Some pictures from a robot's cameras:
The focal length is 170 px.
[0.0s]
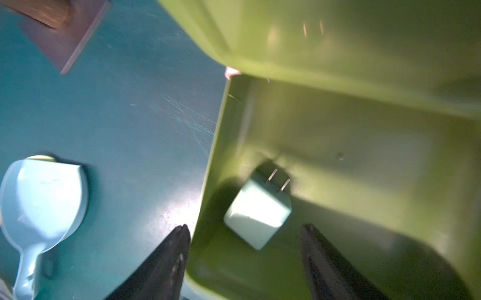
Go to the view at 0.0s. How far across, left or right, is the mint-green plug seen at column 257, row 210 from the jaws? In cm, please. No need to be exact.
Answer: right by 1
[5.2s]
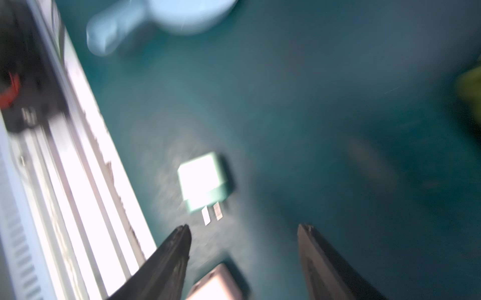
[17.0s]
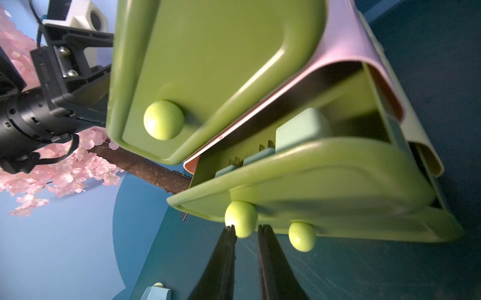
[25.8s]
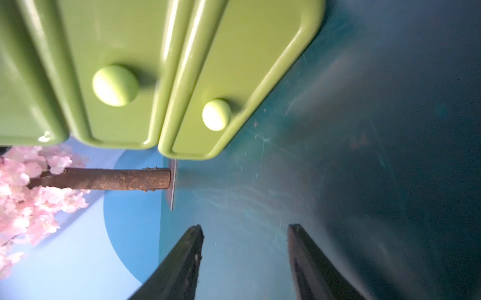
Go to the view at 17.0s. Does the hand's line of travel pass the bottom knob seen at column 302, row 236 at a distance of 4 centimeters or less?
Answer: No.
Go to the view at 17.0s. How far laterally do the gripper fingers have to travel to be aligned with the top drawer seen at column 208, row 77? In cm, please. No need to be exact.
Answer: left by 2
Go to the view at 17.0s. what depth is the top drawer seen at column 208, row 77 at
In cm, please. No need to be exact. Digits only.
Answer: 8
